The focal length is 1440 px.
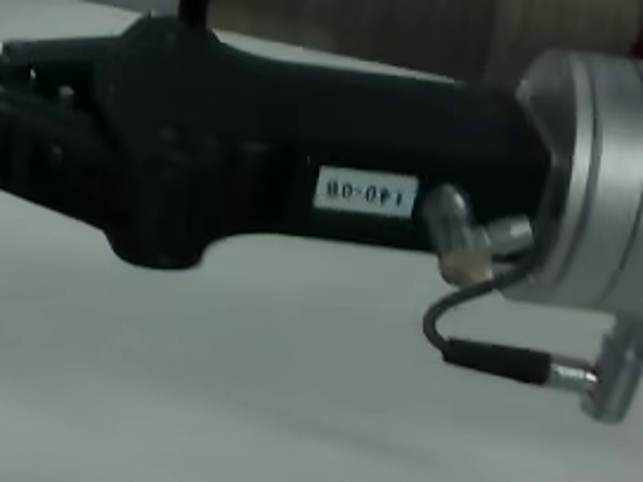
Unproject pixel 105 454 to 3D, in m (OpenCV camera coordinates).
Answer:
(-0.065, 0.065, 0.433)

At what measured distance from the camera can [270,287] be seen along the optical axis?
51.3 centimetres

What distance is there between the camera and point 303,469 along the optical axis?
442 mm

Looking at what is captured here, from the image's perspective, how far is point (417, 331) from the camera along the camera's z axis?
0.51 m

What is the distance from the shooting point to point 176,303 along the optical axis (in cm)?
49.6

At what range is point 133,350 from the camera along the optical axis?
1.552ft

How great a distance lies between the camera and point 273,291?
51.2cm

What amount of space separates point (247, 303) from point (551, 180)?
0.21 metres

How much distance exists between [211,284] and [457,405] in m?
0.10

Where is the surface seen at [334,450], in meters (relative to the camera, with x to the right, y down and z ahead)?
(0.004, 0.065, 0.452)

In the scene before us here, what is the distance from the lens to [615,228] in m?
0.31

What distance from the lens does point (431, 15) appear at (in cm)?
199.7

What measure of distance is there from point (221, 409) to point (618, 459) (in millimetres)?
126

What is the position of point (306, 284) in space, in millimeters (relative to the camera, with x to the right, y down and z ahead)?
(-5, 16, 518)

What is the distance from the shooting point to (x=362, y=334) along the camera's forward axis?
501 millimetres
